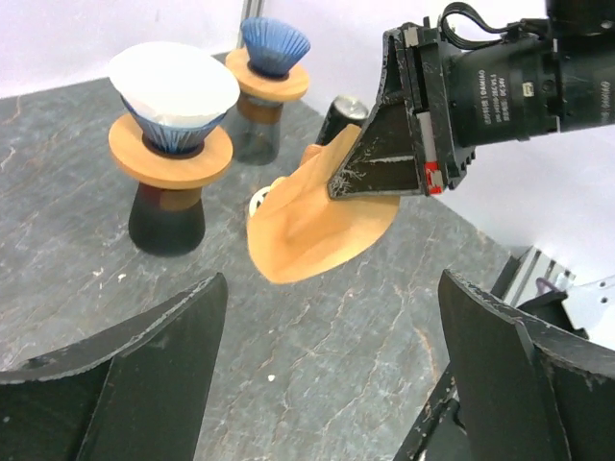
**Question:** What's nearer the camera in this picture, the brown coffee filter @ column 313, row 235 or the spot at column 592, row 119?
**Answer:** The spot at column 592, row 119

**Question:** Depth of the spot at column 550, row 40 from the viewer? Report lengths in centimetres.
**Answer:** Approx. 20.6 centimetres

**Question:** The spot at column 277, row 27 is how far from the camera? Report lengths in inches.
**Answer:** Approx. 22.5 inches

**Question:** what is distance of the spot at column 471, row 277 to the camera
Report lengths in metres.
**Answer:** Approx. 0.637 metres

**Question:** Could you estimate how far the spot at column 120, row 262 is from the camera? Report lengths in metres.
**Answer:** Approx. 0.494 metres

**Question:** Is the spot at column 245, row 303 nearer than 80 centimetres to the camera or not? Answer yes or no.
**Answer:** Yes

